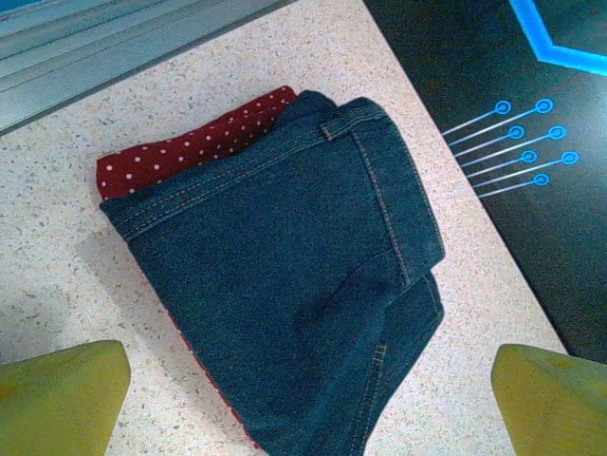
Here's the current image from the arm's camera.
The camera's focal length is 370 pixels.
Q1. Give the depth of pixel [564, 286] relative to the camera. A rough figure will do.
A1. approximately 0.55 m

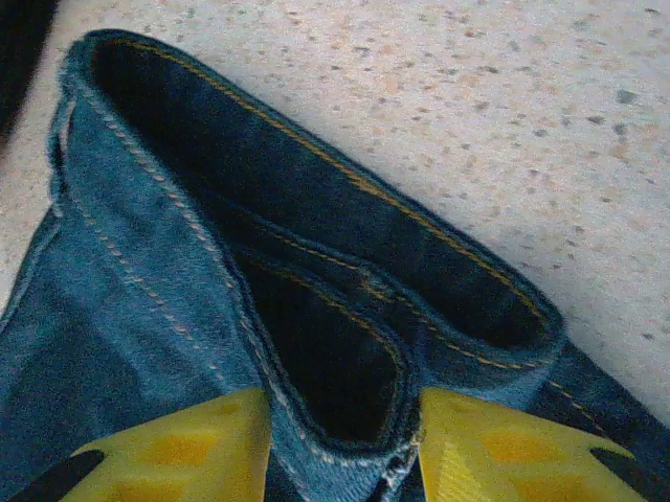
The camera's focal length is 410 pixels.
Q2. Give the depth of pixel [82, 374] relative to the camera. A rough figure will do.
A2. approximately 0.16 m

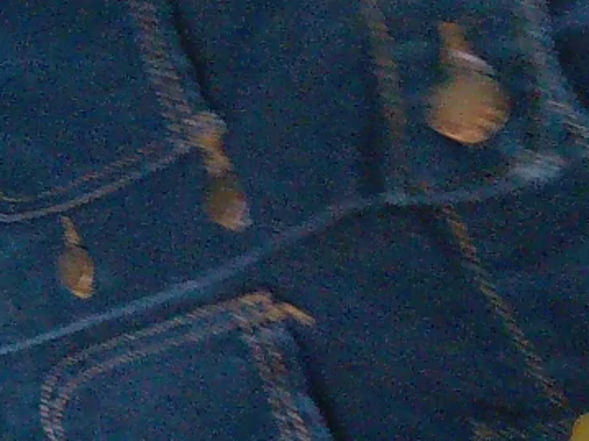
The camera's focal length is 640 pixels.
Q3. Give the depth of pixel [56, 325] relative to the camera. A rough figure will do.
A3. approximately 0.25 m

